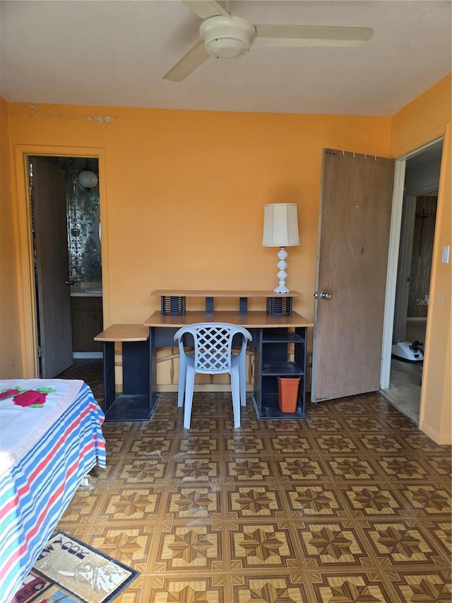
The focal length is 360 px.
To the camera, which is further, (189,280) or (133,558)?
(189,280)

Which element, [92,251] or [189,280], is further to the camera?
[92,251]

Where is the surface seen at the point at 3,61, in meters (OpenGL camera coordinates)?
(-1.48, 1.60, -2.43)

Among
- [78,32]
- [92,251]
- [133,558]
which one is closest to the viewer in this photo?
[133,558]

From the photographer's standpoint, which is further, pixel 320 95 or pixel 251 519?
pixel 320 95

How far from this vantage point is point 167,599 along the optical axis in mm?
1386

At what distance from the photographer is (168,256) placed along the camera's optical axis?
339cm

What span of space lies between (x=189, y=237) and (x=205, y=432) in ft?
5.62

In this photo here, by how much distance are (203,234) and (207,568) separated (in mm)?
2549

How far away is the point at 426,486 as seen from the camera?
209 cm

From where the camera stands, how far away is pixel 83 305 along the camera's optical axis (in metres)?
4.42

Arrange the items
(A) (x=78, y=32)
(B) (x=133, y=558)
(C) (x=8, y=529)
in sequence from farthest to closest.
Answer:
(A) (x=78, y=32), (B) (x=133, y=558), (C) (x=8, y=529)

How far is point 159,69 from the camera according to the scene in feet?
8.23

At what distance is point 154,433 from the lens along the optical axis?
8.80 ft

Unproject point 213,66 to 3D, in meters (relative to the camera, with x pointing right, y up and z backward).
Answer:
(-0.08, 1.57, -2.44)

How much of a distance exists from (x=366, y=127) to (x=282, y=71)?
1244 mm

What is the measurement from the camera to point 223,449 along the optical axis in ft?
8.10

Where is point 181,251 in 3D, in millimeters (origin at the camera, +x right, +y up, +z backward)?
(-412, 468, -3396)

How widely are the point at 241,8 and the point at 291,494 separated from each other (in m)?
2.59

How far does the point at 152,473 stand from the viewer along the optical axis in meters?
2.19

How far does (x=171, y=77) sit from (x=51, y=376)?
9.86ft

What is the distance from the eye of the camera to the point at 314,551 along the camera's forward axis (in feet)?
5.29

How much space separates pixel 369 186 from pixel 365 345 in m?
1.41
